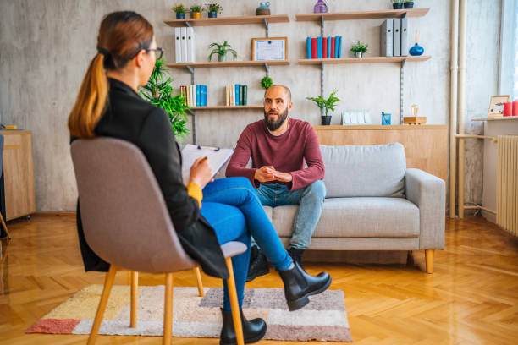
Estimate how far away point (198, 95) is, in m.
4.477
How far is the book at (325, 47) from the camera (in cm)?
426.2
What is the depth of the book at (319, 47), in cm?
425.4
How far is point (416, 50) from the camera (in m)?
4.156
